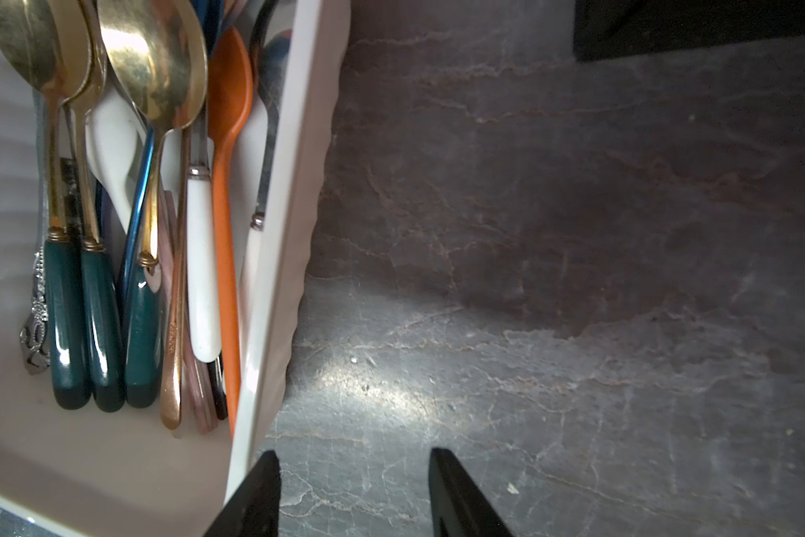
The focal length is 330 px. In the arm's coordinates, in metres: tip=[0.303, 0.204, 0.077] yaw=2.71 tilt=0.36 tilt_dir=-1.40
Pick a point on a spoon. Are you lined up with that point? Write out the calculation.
Spoon: pixel (38, 29)
Going straight down, the gripper lands at: (385, 375)
Gap right in the image ≈ -0.130 m
Gap up in the image ≈ 0.135 m
Image right, in the arm's axes = (cos(yaw), sin(yaw)) = (cos(2.71), sin(2.71)) = (-0.908, 0.418)
Image up, in the arm's axes = (-sin(yaw), cos(yaw)) = (-0.418, -0.908)
Move = gap right · image right + gap up · image up = -0.130 · (-0.908, 0.418) + 0.135 · (-0.418, -0.908) = (0.062, -0.177) m
Target = tip + move = (0.303, 0.204) + (0.062, -0.177) = (0.365, 0.027) m
Distance to move = √(0.062² + (-0.177)²) = 0.188 m
Lined up (within 0.02 m)? 0.188 ≥ 0.02, so no
